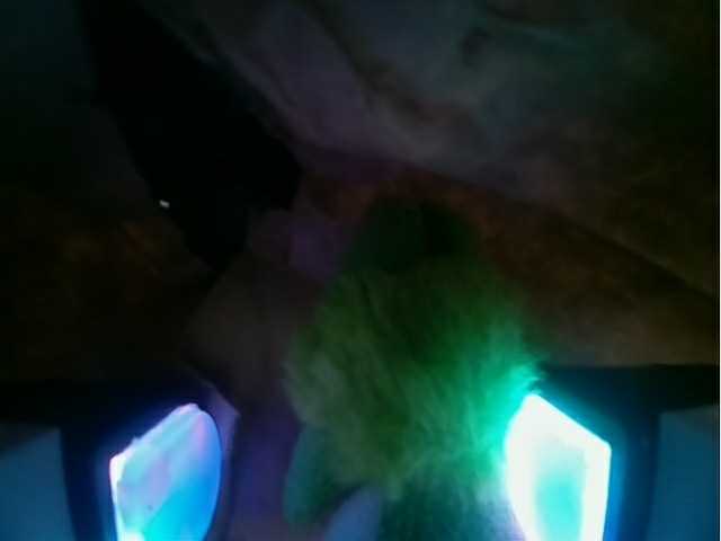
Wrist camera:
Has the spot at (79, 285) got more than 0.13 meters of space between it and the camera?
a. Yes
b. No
b.
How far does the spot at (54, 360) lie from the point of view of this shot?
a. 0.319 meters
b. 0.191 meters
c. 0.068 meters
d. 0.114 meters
c.
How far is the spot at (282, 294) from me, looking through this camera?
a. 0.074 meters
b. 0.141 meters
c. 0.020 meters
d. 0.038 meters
a.
